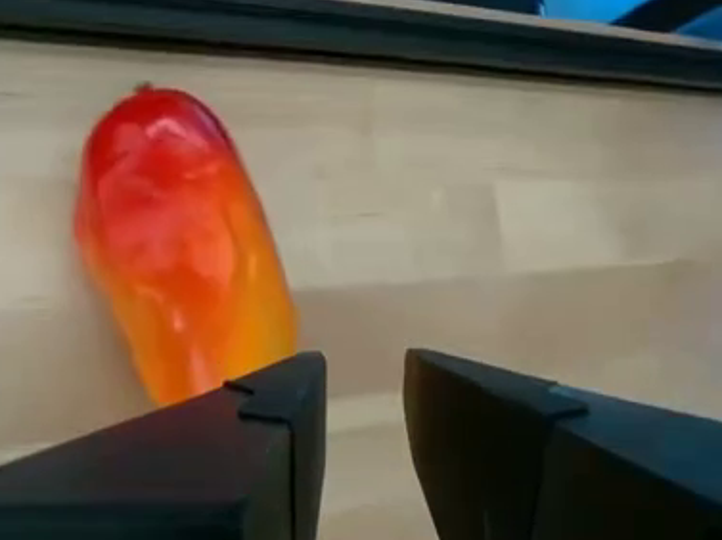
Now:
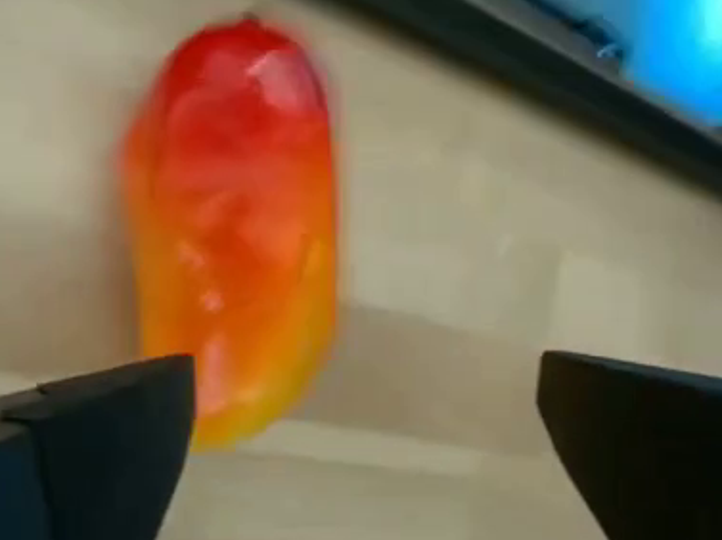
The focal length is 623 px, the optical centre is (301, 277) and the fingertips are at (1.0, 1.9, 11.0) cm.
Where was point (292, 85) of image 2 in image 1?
[189, 131]
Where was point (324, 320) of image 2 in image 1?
[278, 310]
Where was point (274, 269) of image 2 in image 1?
[220, 283]
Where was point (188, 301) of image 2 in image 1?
[162, 331]
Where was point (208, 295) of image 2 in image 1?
[174, 320]
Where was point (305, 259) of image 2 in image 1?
[245, 266]
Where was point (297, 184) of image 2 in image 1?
[216, 211]
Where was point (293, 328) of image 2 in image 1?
[252, 325]
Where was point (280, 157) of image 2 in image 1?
[195, 194]
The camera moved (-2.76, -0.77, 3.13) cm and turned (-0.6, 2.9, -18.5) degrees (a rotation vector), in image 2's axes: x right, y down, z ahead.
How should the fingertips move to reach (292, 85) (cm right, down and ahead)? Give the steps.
Match in image 1: (189, 131)
Lens distortion: small
With the camera's turn undone = (189, 131) rotated by (0.6, -2.9, 18.5) degrees = (210, 90)
Parallax in x = 210 − 292 = -82 px
Pixels from centre = 210 − 301 = -91 px
Depth = (focal length × move right − pixels from centre × move ahead) / parallax = (623 × (-2.76) − (-91) × 3.13) / (-82) = (-1719.48 − (-284.83)) / (-82) = -1434.65 / (-82) = 17.5 cm
Right of the camera = (x − centre x) × depth / focal length = (292 − 301) × 17.5 / 623 = -0.3 cm
Down from the camera = (y − centre y) × depth / focal length = (85 − 277) × 17.5 / 623 = -5.4 cm
From the fingertips = (right, down, depth) − fingertips = (-0.3, -5.4, 17.5) − (1.0, 1.9, 11.0) = (-1.3, -7.3, 6.5) cm
Between the fingers? no
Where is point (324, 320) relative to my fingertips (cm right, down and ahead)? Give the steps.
Match in image 1: (278, 310)
Lens distortion: small
With the camera's turn undone = (278, 310) rotated by (0.6, -2.9, 18.5) degrees = (239, 290)
Parallax in x = 239 − 324 = -85 px
Pixels from centre = 239 − 301 = -62 px
Depth = (focal length × move right − pixels from centre × move ahead) / parallax = (623 × (-2.76) − (-62) × 3.13) / (-85) = (-1719.48 − (-194.06)) / (-85) = -1525.42 / (-85) = 17.9 cm
Right of the camera = (x − centre x) × depth / focal length = (324 − 301) × 17.9 / 623 = 0.7 cm
Down from the camera = (y − centre y) × depth / focal length = (320 − 277) × 17.9 / 623 = 1.2 cm
From the fingertips = (right, down, depth) − fingertips = (0.7, 1.2, 17.9) − (1.0, 1.9, 11.0) = (-0.3, -0.7, 6.9) cm
Between the fingers? no
